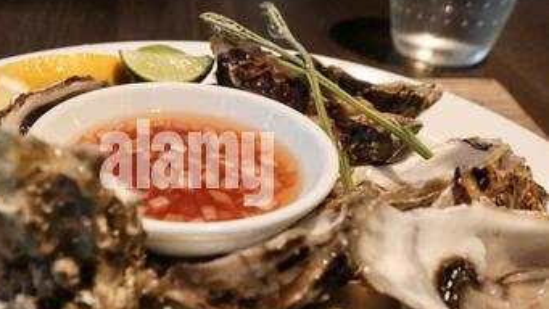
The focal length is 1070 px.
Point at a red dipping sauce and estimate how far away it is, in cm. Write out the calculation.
Pixel: (203, 193)
Edge pixels: (79, 140), (298, 190)
Span in the image = sqrt((298 - 79)^2 + (190 - 140)^2) = 225 px
Physical span ≈ 6.4 cm
Depth = focal length * physical span / span in the image = 1070 * 6.4 / 225 = 30.4 cm
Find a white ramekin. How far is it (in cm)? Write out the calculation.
Pixel: (221, 108)
Edge pixels: (53, 108), (330, 189)
Span in the image = sqrt((330 - 53)^2 + (189 - 108)^2) = 289 px
Physical span ≈ 8.9 cm
Depth = focal length * physical span / span in the image = 1070 * 8.9 / 289 = 33.0 cm
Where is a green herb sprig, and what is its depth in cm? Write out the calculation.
Pixel: (313, 81)
Edge pixels: (206, 12), (427, 158)
Span in the image = sqrt((427 - 206)^2 + (158 - 12)^2) = 265 px
Physical span ≈ 8.6 cm
Depth = focal length * physical span / span in the image = 1070 * 8.6 / 265 = 34.7 cm
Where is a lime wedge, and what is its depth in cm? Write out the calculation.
Pixel: (166, 66)
Edge pixels: (121, 60), (210, 70)
Span in the image = sqrt((210 - 121)^2 + (70 - 60)^2) = 90 px
Physical span ≈ 3.2 cm
Depth = focal length * physical span / span in the image = 1070 * 3.2 / 90 = 38.0 cm
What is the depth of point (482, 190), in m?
0.302
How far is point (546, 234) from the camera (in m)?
0.286
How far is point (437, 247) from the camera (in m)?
0.282
